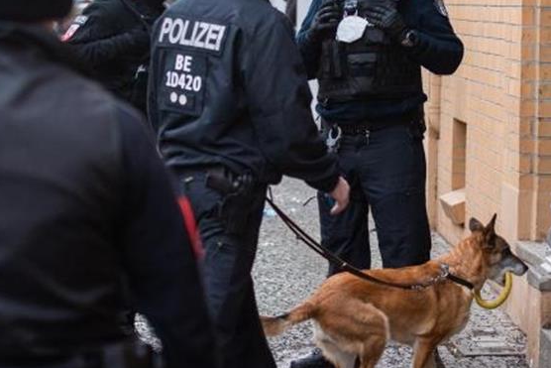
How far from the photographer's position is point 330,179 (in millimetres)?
6556

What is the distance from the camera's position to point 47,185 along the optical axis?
3.03 m

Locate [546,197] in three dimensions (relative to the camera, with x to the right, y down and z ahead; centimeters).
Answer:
(136, 7, 924)

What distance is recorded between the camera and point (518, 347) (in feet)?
29.8

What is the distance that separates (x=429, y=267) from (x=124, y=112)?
4669mm

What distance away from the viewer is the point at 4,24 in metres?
3.19

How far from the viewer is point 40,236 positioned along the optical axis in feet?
9.92

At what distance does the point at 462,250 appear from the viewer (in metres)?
7.87

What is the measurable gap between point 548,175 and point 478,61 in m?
1.90

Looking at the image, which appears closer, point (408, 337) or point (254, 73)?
point (254, 73)

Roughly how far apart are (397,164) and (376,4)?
71 centimetres

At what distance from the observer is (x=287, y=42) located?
6.35 m

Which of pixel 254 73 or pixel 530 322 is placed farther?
pixel 530 322

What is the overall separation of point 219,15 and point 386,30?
1755mm

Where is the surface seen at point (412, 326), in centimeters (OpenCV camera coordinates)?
(57, 59, 762)

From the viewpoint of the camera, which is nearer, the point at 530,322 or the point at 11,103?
the point at 11,103

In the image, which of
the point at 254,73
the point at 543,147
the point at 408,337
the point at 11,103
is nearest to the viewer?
the point at 11,103

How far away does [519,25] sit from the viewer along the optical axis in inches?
366

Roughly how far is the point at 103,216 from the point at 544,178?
250 inches

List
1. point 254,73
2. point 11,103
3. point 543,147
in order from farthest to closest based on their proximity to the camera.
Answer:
point 543,147 > point 254,73 > point 11,103

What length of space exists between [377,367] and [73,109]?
18.7ft

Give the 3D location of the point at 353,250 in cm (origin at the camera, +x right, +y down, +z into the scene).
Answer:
(36, 30, 839)

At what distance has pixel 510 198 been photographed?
954 cm
